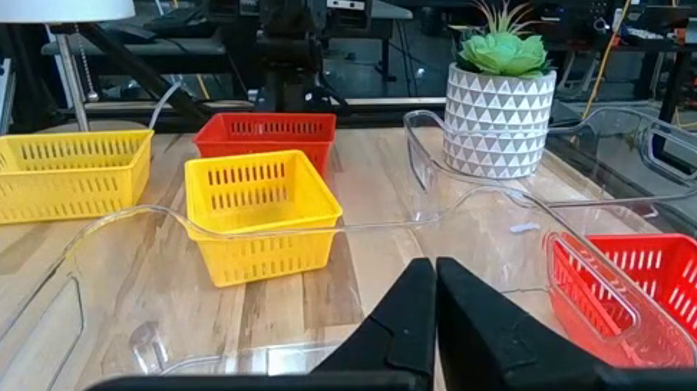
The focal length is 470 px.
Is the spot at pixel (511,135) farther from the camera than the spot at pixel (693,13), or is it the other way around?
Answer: The spot at pixel (693,13).
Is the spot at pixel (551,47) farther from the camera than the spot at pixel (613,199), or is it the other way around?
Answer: The spot at pixel (551,47).
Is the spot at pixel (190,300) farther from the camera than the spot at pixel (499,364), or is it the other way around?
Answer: The spot at pixel (190,300).
